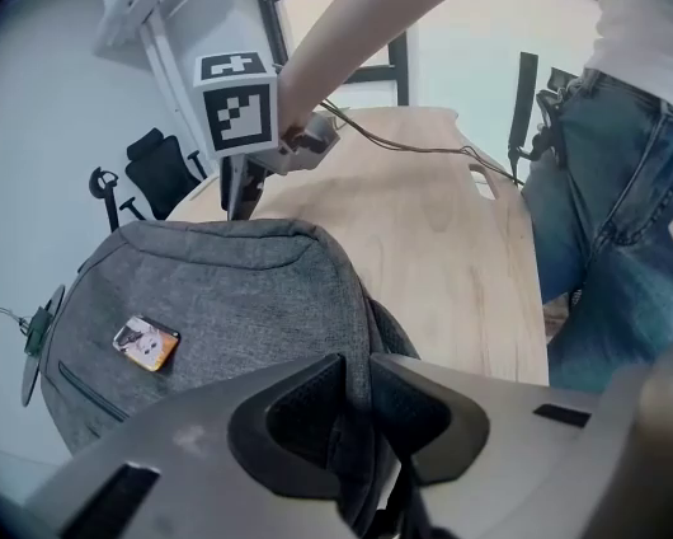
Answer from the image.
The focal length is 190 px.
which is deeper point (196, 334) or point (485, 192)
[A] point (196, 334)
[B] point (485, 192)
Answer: [B] point (485, 192)
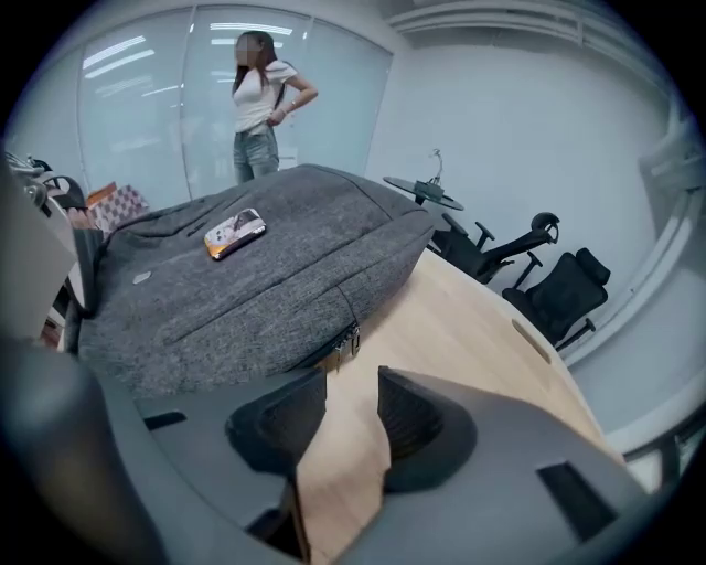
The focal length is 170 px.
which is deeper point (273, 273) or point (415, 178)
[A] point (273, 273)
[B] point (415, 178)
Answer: [B] point (415, 178)
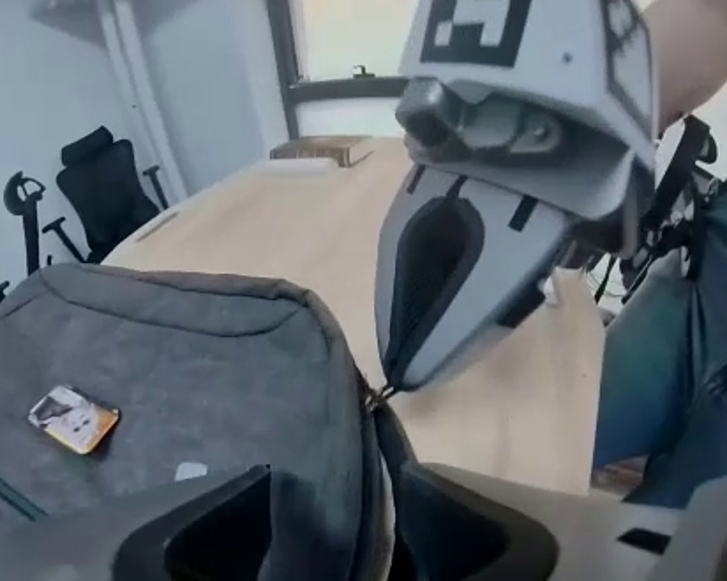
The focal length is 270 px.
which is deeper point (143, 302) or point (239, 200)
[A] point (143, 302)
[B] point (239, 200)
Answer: [B] point (239, 200)
